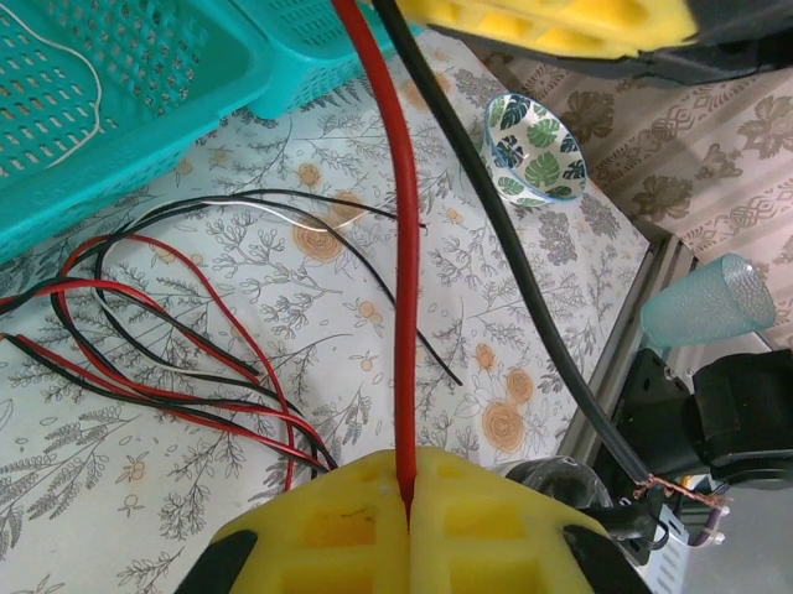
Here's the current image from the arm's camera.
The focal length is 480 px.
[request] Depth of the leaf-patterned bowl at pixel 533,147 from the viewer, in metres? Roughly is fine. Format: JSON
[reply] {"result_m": 0.50}
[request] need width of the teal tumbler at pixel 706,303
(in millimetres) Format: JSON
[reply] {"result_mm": 74}
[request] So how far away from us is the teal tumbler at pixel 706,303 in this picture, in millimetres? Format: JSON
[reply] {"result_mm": 451}
